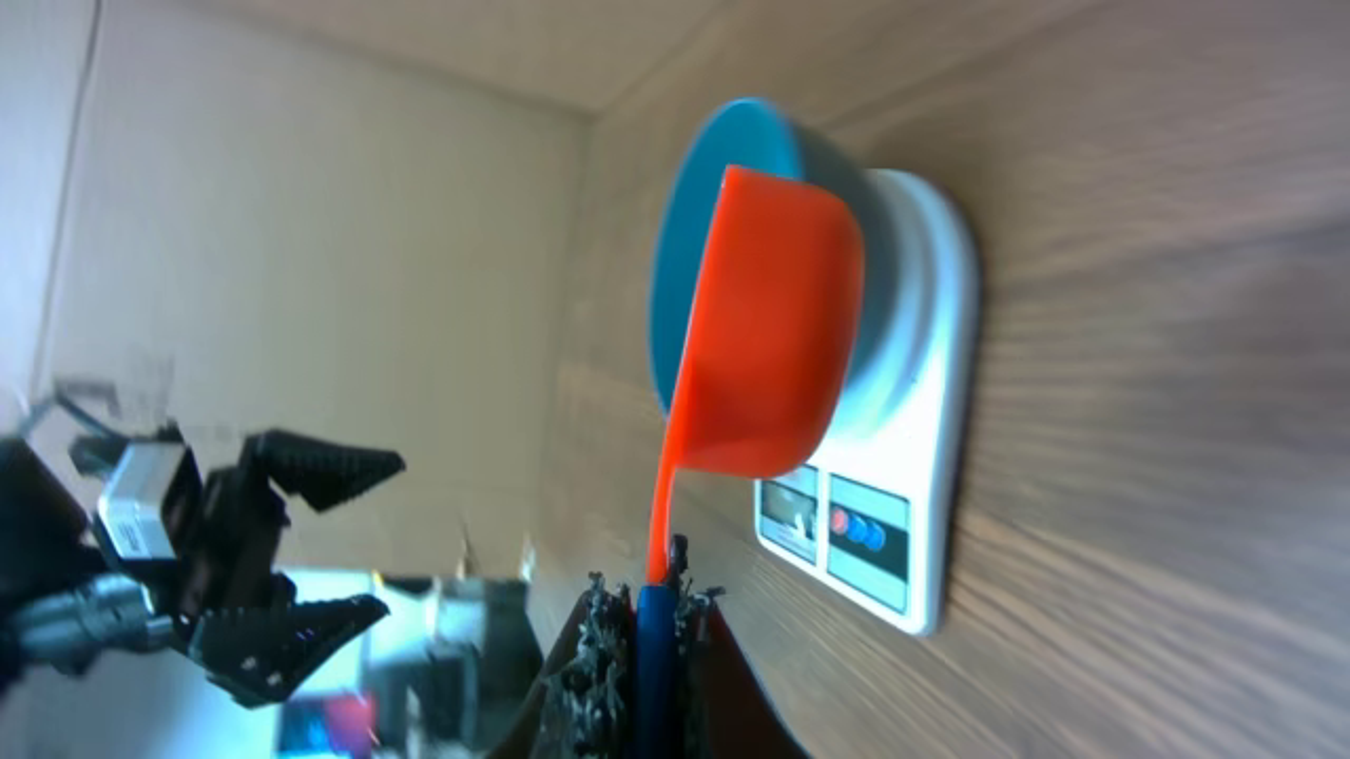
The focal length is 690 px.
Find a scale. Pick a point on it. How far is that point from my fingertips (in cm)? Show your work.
Where the fingertips would meet: pixel (667, 627), depth ~ 9.5 cm
Scale: pixel (851, 513), depth ~ 34.6 cm
Ahead = object depth - fingertip depth = 34.6 - 9.5 = 25.1 cm
Right of the fingertips ~ 9.2 cm
Down from the fingertips ~ 3.5 cm
Total distance = sqrt(ahead**2 + right**2 + down**2) = sqrt(25.1**2 + 9.2**2 + 3.5**2) = 27.0 cm
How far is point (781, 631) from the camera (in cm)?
42.8
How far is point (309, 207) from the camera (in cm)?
94.3
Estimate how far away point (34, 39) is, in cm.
81.2
